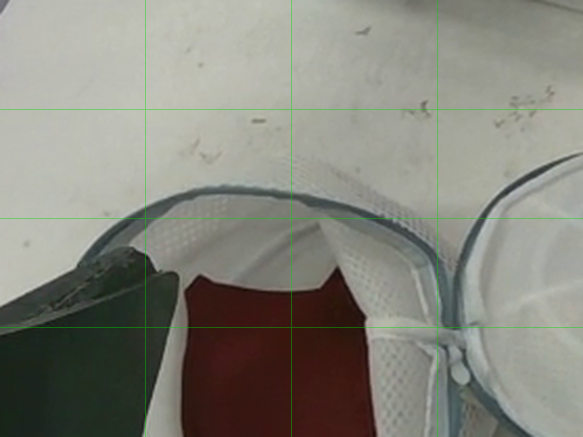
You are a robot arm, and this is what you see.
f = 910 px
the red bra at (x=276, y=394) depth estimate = 16.3 inches
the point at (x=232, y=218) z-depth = 15.8 inches
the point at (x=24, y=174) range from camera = 28.9 inches
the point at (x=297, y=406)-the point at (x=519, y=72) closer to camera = the point at (x=297, y=406)
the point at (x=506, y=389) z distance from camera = 14.1 inches
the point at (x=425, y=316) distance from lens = 14.6 inches
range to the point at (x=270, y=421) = 15.9 inches
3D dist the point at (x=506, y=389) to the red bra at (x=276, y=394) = 4.2 inches
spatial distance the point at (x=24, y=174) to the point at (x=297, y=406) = 15.8 inches
